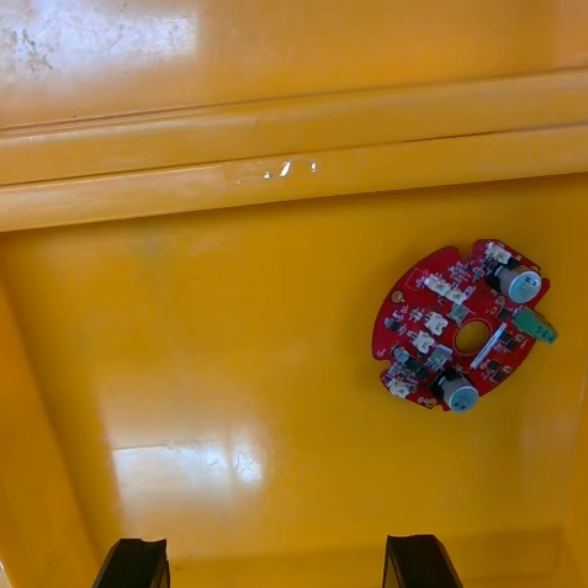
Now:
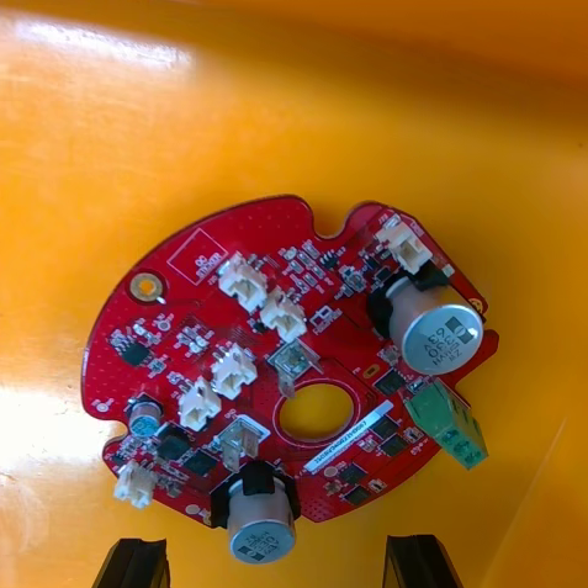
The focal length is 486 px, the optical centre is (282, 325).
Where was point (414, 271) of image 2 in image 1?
[506, 262]
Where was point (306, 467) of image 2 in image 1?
[471, 366]
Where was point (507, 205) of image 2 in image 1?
[537, 221]
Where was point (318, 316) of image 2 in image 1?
[466, 291]
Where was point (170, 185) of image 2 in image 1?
[389, 252]
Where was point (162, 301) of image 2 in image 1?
[403, 301]
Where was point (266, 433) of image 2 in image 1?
[451, 351]
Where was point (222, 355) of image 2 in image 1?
[429, 318]
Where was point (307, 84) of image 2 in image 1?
[441, 198]
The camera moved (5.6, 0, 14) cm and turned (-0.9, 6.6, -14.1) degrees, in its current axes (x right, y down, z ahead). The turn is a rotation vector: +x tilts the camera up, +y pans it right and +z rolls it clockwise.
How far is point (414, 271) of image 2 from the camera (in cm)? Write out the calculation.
In image 1: (506, 262)
Lens distortion: small
Without the rotation = (506, 262) rotated by (0.9, -6.6, 14.1) degrees = (451, 305)
Disparity in x = 451 - 414 = 37 px
Pixels from centre = 451 - 282 = 169 px
Depth = (focal length * move right - pixels from centre * move ahead) / disparity = (486 * 5.6 - 169 * 14) / 37 = (2721.6 - 2366) / 37 = 355.6 / 37 = 9.6 cm
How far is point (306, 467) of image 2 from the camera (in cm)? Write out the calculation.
In image 1: (471, 366)
Lens distortion: small
Without the rotation = (471, 366) rotated by (0.9, -6.6, 14.1) degrees = (395, 394)
Disparity in x = 395 - 306 = 89 px
Pixels from centre = 395 - 282 = 113 px
Depth = (focal length * move right - pixels from centre * move ahead) / disparity = (486 * 5.6 - 113 * 14) / 89 = (2721.6 - 1582) / 89 = 1139.6 / 89 = 12.8 cm
